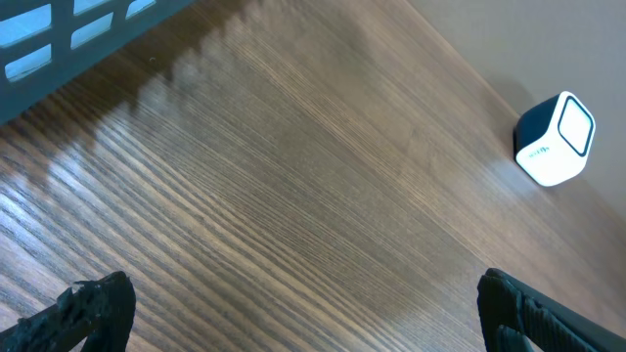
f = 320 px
[INFO] range the point at 247,38 to the point at 268,27 (centimetres): 3
[INFO] range the point at 406,306 to the point at 420,123 (centimetres): 22
[INFO] range the point at 113,189 to the point at 542,269 (centimetres): 47
[INFO] the point at 406,306 distance to camera (centimetres): 26
[INFO] range to the point at 268,27 (centimetres): 31
[INFO] camera proximity the point at 113,189 vs the point at 420,123: point at 113,189
[INFO] the point at 247,38 depth from viewpoint (centimetres): 29
[INFO] the point at 511,70 distance to camera (centimetres): 56
